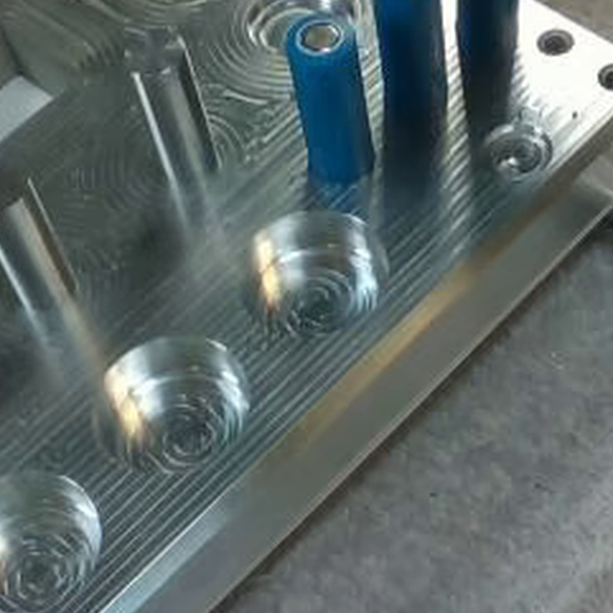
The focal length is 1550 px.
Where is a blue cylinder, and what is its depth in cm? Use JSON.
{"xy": [321, 41], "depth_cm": 37.4}
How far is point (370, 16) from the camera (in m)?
0.436
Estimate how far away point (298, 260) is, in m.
0.398
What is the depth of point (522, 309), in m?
0.443
